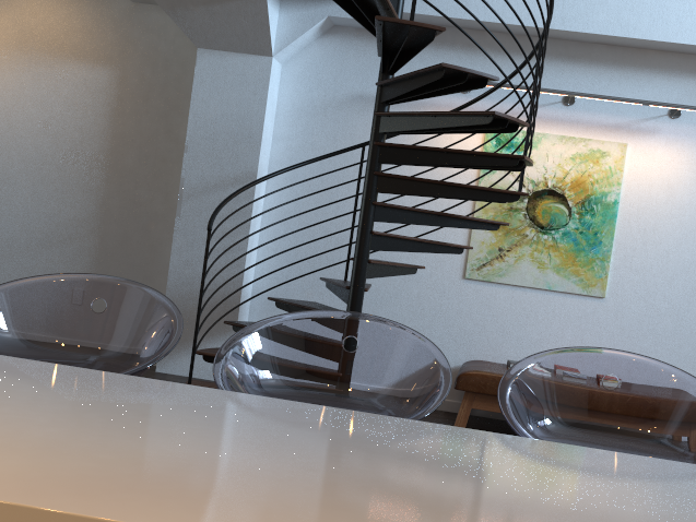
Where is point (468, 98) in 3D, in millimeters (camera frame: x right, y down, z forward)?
(942, -1268, 7587)

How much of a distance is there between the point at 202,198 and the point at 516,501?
651 cm

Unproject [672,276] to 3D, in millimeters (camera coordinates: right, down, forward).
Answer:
(2490, 121, 7317)

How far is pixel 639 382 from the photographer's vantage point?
2.27 metres

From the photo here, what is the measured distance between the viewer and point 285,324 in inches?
92.2

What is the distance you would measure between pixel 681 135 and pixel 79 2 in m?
4.93

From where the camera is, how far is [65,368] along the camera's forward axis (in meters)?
1.92

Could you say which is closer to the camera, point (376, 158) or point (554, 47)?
point (376, 158)

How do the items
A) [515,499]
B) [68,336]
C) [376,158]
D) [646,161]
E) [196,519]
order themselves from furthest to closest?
[646,161], [376,158], [68,336], [515,499], [196,519]

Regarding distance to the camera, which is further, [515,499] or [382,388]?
[382,388]

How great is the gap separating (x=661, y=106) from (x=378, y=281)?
252 cm

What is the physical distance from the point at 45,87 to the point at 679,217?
5.19 m

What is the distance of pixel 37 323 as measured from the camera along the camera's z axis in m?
2.44

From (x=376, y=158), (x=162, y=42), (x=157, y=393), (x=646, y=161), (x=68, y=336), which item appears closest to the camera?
(x=157, y=393)

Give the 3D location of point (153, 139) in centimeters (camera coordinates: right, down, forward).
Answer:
(-157, -99, 800)

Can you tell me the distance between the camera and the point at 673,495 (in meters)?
1.47

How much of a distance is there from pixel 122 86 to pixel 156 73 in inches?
11.9

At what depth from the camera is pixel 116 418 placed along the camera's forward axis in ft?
4.95

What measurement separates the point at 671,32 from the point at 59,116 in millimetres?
4877

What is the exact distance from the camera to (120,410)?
62.3 inches

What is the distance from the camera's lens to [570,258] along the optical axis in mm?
7435

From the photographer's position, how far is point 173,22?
7.98 m

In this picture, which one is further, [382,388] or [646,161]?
[646,161]
